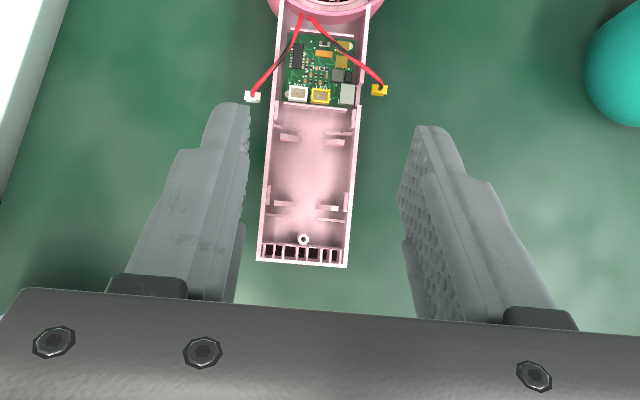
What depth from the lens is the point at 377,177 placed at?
0.762 feet

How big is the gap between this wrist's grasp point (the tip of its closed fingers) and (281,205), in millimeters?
48

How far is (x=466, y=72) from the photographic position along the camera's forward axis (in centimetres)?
23.6

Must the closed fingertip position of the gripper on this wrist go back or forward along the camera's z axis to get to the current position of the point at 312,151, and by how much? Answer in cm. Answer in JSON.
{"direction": "forward", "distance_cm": 5.0}

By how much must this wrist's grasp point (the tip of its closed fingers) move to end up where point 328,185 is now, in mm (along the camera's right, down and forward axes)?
(1, 8, 50)

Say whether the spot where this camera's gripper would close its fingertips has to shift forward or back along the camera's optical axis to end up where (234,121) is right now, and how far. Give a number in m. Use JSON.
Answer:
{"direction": "back", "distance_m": 0.020}

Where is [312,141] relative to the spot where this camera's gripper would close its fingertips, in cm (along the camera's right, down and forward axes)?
(-0.6, -1.0, 5.0)

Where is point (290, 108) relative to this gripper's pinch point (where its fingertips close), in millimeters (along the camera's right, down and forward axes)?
(-15, -24, 49)

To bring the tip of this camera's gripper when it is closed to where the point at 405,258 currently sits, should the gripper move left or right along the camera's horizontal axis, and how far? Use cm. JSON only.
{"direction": "right", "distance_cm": 2.1}

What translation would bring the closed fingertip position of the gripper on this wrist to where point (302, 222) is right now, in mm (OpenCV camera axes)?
(-10, 24, 49)

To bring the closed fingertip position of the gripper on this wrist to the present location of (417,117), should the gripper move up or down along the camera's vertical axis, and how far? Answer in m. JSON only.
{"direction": "up", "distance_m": 0.025}

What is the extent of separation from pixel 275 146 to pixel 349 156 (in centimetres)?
3.1

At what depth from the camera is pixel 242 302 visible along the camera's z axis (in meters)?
0.23

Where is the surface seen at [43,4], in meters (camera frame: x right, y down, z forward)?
(-0.116, -0.082, 0.203)

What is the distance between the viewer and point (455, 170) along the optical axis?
0.13m

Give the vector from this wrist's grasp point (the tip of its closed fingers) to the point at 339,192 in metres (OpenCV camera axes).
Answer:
(0.006, 0.011, 0.049)

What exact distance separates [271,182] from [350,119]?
0.04 meters

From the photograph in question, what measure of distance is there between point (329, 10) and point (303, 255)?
100 millimetres

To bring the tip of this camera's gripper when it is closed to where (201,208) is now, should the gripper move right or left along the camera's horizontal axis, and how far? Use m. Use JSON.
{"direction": "left", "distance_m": 0.027}

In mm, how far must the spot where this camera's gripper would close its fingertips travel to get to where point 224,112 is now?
36
